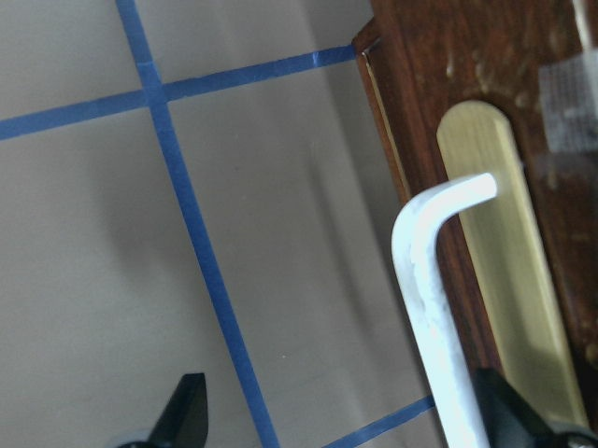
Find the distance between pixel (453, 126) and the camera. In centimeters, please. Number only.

15.2

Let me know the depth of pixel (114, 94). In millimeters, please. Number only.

239

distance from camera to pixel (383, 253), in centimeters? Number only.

28.6

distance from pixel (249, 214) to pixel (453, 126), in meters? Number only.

0.140

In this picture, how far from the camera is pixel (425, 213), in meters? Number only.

0.134

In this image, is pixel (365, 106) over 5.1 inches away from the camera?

Yes.

